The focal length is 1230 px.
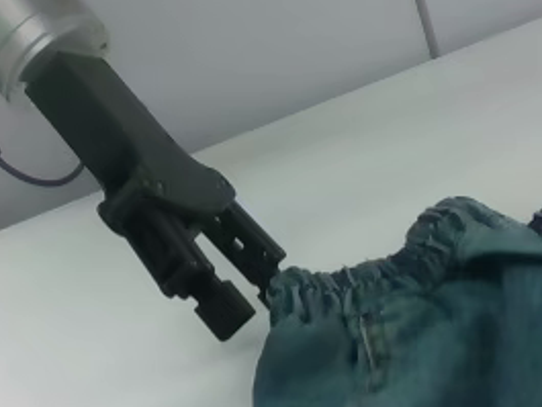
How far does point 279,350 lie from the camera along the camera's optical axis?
0.51 m

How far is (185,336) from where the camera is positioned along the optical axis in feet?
1.97

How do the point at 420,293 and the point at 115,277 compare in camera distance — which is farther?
the point at 115,277

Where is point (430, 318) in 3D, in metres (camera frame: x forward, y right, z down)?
(0.504, 0.065, 0.047)

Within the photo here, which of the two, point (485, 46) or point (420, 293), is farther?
point (485, 46)

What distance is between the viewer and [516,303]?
1.598 feet

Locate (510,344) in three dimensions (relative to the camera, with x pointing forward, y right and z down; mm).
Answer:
(474, 91, 54)

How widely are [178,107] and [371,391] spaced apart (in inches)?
16.81

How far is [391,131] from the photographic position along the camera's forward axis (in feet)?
2.56

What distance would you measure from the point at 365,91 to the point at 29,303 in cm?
29.9

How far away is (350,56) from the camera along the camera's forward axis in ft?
2.88

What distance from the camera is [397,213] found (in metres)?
0.65

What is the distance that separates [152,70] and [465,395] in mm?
454

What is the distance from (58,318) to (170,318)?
0.270 ft

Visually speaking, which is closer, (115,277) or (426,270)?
(426,270)

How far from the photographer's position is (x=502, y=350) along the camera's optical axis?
0.47 metres

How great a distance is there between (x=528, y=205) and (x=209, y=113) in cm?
32.2

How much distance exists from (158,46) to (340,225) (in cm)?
24.8

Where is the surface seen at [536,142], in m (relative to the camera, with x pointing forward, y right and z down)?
(0.684, 0.145, -0.033)

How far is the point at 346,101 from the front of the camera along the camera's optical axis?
87.1 cm

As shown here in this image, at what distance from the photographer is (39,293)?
71.8 cm
